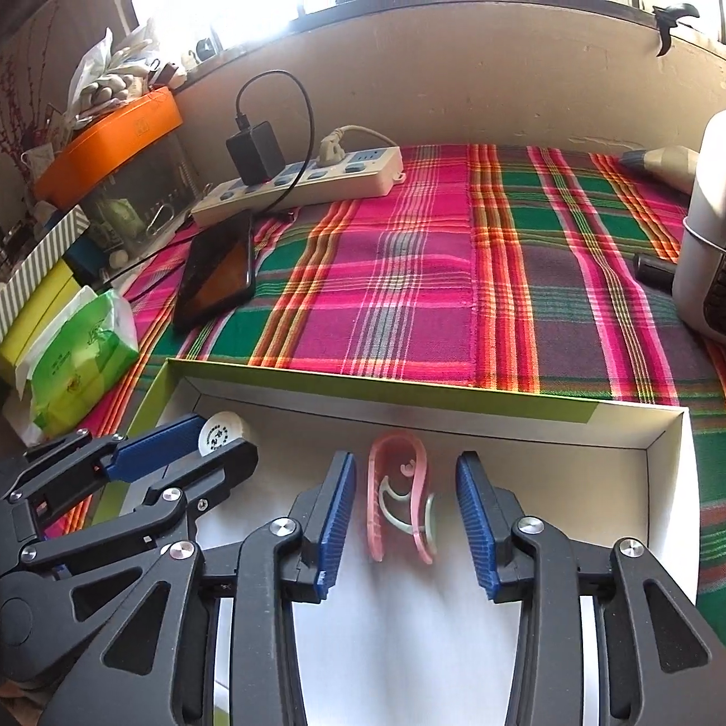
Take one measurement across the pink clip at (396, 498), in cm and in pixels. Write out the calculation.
Real span ≈ 2.3 cm
Opposite edges: (368, 499), (433, 497)
Span in the image = √((433 - 368)² + (499 - 497)²) = 65 px
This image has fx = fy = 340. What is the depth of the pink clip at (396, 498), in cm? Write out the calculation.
Distance from the camera = focal length × real span / span in the image = 340 × 2.3 / 65 = 12.0 cm
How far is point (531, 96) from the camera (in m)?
0.290
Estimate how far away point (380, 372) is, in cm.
17.0
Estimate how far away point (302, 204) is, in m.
0.301
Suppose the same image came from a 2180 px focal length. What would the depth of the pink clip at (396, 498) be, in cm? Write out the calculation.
Distance from the camera = focal length × real span / span in the image = 2180 × 2.3 / 65 = 77.1 cm
